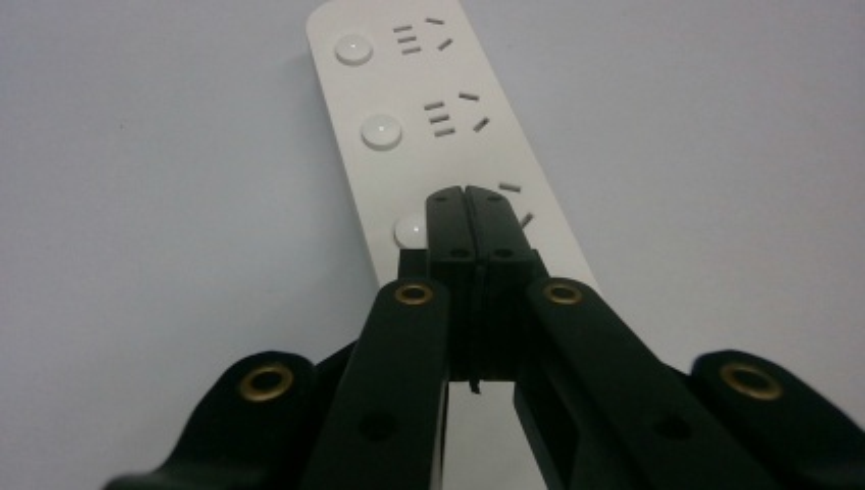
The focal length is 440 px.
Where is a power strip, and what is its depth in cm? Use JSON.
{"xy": [427, 129], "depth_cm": 16.6}
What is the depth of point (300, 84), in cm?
20.8
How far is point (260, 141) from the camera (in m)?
0.195
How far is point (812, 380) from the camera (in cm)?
16.3
